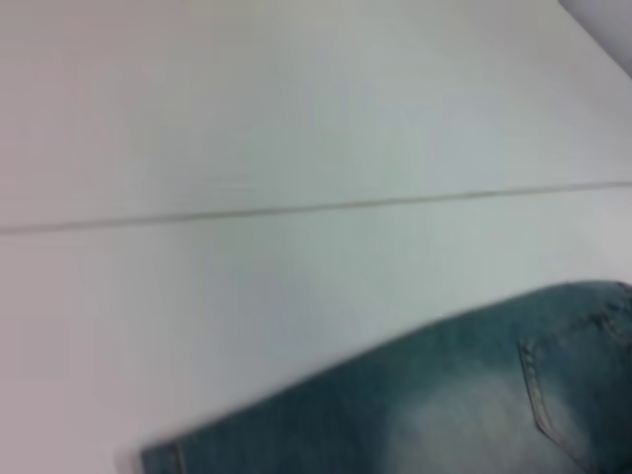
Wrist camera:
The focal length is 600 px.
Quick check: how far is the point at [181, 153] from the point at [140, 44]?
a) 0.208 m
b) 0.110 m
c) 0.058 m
b)
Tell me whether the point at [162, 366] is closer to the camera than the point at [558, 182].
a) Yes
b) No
a)
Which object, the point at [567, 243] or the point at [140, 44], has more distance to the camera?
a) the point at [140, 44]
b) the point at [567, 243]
b)
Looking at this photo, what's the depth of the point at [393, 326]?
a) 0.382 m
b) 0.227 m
a)
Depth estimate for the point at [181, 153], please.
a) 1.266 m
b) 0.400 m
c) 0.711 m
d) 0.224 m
b)
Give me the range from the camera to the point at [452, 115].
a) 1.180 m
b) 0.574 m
b)
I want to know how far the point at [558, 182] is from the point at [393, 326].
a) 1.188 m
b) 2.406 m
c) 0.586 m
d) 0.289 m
d)
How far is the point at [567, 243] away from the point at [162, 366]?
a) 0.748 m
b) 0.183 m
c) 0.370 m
c)
